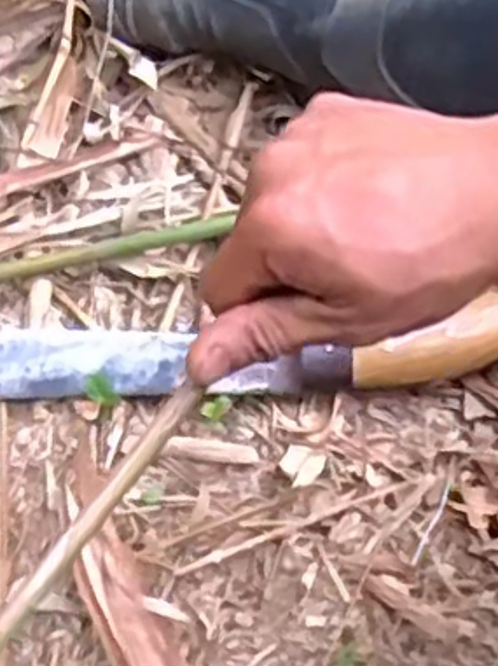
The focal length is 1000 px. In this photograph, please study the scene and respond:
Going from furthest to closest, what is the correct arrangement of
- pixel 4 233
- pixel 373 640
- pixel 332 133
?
1. pixel 4 233
2. pixel 373 640
3. pixel 332 133

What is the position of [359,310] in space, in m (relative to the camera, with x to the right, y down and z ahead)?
(0.037, -0.008, 0.339)

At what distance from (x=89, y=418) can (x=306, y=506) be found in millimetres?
127

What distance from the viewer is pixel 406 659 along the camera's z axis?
1.717ft

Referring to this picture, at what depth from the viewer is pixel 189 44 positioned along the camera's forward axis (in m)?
0.629

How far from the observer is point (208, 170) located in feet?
2.031

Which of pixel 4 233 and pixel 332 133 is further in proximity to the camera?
pixel 4 233

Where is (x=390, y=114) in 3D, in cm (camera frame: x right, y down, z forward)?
(5.0, -7.8, 35.9)

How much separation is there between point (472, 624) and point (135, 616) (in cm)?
17.4

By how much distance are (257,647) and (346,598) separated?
0.173 ft

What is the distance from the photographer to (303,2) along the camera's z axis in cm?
56.8

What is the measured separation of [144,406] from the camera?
56.0 cm

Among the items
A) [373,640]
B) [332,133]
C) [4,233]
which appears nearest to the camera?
[332,133]

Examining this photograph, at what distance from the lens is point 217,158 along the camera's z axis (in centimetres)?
61.6

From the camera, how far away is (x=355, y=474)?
0.549 meters

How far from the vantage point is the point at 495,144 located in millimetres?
339

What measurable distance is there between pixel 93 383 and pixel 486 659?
0.820 ft

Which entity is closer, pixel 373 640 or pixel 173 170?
pixel 373 640

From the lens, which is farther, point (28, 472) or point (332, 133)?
point (28, 472)

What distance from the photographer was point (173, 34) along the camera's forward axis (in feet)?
2.033

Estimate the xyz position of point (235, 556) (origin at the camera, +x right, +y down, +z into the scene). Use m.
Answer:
(-0.008, 0.119, 0.537)

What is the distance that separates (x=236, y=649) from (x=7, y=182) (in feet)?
0.961
